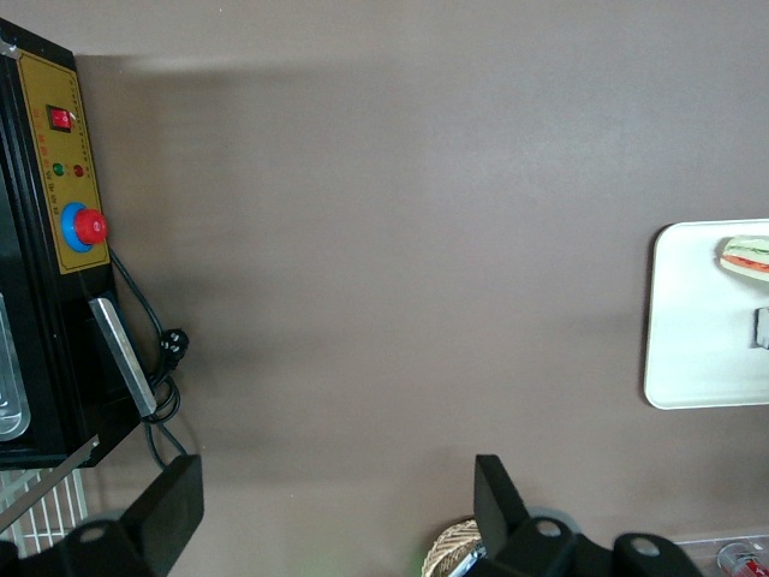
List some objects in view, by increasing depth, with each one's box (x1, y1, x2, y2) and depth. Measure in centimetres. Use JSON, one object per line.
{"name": "white tray", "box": [645, 219, 769, 409], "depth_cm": 63.6}
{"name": "wicker basket", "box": [422, 519, 484, 577], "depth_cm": 65.1}
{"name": "white wire rack", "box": [0, 438, 99, 558], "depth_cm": 65.5}

